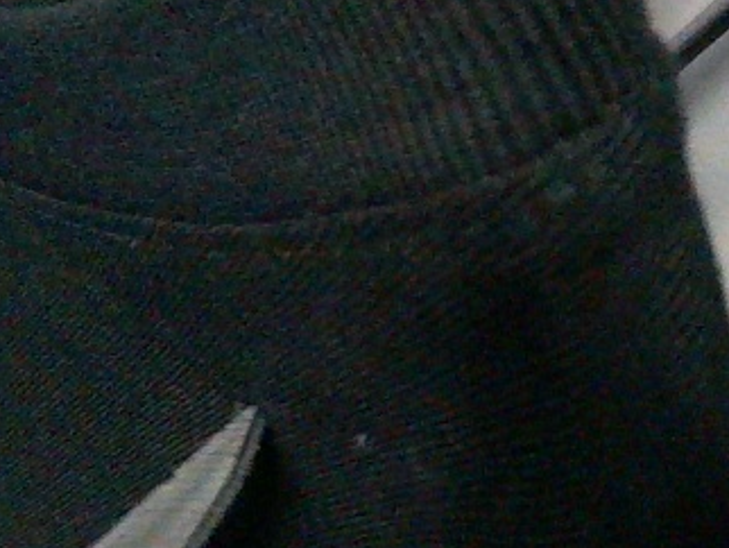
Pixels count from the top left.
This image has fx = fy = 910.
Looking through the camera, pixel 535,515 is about 3.0 in away.
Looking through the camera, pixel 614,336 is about 2.7 in away.
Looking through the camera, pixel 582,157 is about 2.5 in away.
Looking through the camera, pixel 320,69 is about 2.8 in away.
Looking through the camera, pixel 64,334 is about 4.5 in away.
